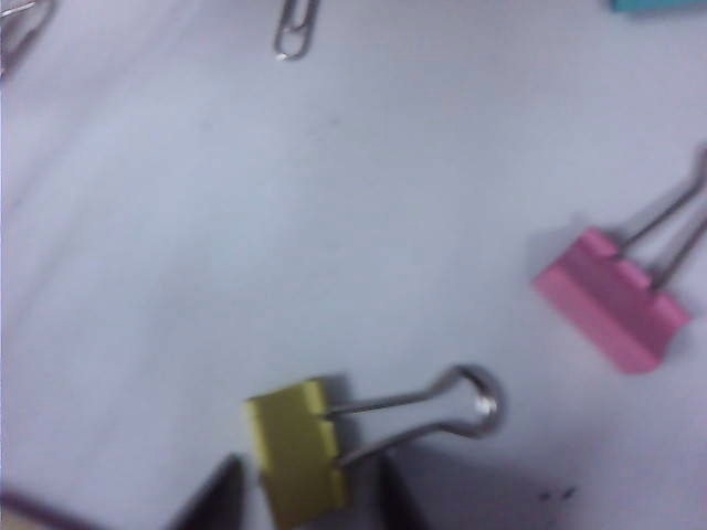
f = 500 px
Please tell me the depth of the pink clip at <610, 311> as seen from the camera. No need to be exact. roughly 0.10 meters
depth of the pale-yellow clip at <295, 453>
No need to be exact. roughly 0.10 meters
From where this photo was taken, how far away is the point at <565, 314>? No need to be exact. roughly 0.10 meters
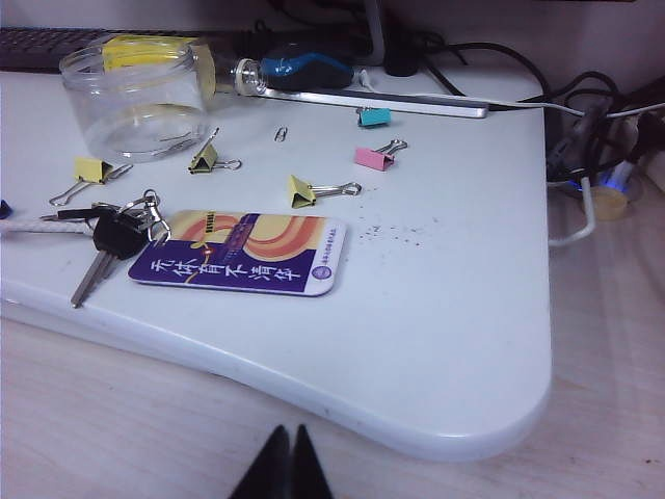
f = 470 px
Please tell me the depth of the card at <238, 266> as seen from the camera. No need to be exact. roughly 0.25 meters
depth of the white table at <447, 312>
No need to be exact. roughly 0.23 meters
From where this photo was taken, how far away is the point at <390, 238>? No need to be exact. roughly 0.28 meters
